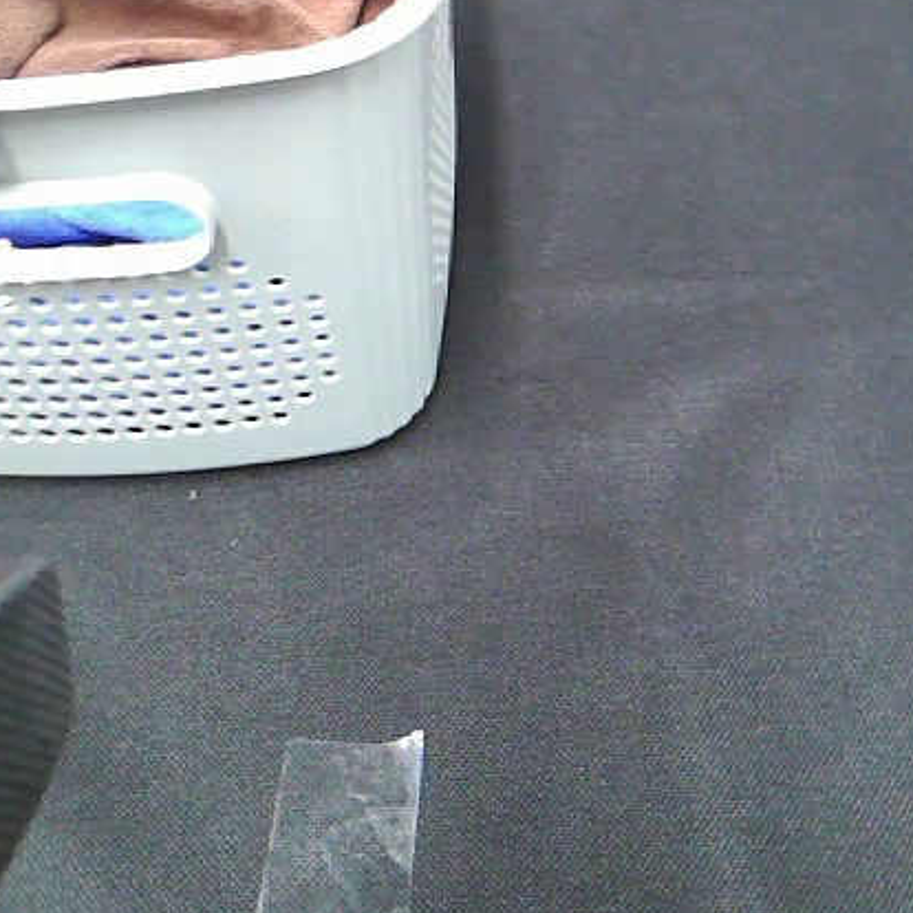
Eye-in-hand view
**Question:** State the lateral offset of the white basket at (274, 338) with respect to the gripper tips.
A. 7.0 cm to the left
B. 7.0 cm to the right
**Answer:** A

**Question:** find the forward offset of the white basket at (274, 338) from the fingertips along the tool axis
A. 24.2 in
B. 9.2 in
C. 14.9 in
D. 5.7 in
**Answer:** B

